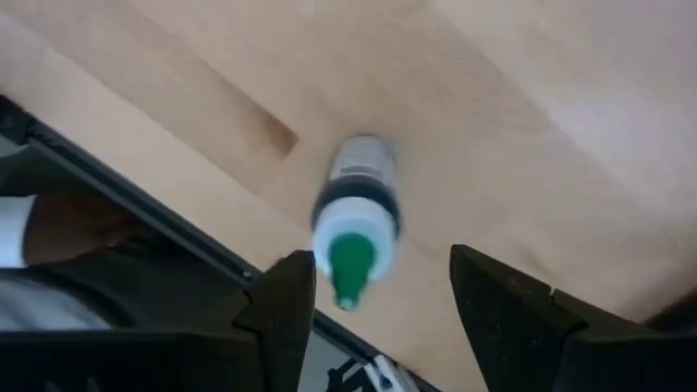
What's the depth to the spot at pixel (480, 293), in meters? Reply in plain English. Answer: The camera sees the spot at pixel (480, 293) at a depth of 0.086 m.
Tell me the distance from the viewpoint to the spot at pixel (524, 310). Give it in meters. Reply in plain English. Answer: The spot at pixel (524, 310) is at a depth of 0.068 m.
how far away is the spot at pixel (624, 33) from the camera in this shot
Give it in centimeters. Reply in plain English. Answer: The spot at pixel (624, 33) has a depth from the camera of 15.9 cm.
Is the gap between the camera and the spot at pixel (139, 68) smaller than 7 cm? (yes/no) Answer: no
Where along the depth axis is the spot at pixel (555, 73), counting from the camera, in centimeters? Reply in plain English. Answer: The spot at pixel (555, 73) sits 16.8 cm from the camera.
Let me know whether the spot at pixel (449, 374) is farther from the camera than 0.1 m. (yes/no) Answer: yes
